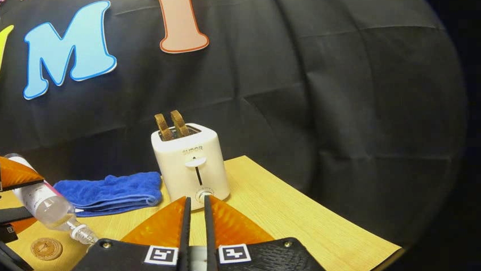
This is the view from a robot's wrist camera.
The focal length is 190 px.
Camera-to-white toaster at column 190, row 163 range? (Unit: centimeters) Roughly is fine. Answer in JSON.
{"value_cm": 30}

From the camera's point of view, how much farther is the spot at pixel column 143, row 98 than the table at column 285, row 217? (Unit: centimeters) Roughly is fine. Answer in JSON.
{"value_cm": 16}

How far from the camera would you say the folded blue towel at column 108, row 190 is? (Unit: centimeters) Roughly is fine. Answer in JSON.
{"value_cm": 35}

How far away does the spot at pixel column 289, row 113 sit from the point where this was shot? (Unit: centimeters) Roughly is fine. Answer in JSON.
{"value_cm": 54}

